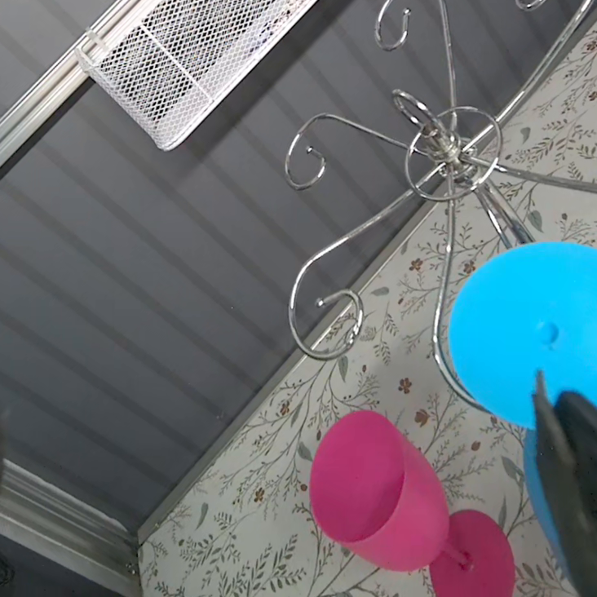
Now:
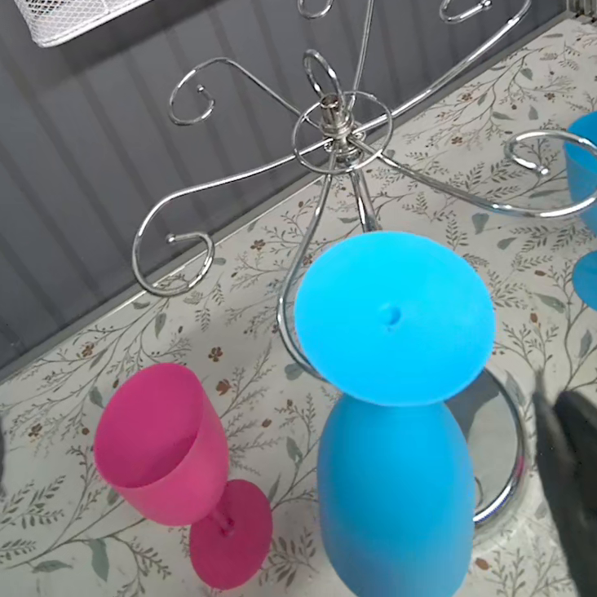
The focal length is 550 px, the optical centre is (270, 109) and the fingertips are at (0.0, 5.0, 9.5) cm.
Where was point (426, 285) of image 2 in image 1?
[575, 293]
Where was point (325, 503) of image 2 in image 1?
[547, 530]
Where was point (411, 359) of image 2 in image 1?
[581, 373]
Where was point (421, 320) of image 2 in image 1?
[580, 331]
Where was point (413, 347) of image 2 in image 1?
[580, 360]
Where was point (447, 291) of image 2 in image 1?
out of view
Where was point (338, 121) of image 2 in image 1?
[444, 145]
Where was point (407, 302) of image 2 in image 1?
[560, 317]
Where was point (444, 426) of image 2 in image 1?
out of view
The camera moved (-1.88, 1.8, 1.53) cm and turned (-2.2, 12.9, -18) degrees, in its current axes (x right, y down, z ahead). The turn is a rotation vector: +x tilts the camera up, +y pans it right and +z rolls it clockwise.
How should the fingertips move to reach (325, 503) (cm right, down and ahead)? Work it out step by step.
Same point in image 1: (547, 530)
Lens distortion: small, but non-square pixels can throw off triangulation
Depth: about 26.6 cm
Right of the camera: about 2.6 cm
Down from the camera: about 17.9 cm
Offset = (right, down, depth) - fingertips = (2.6, 17.9, 26.6) - (0.0, 5.0, 9.5) = (2.6, 12.9, 17.1) cm
Would the fingertips close on that exact spot? no
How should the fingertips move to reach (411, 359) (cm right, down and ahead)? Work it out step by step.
Same point in image 1: (581, 373)
Lens distortion: small, but non-square pixels can throw off triangulation
Depth: about 19.8 cm
Right of the camera: about 5.1 cm
Down from the camera: about 8.4 cm
Offset = (right, down, depth) - fingertips = (5.1, 8.4, 19.8) - (0.0, 5.0, 9.5) = (5.1, 3.4, 10.3) cm
Would the fingertips close on that exact spot? no
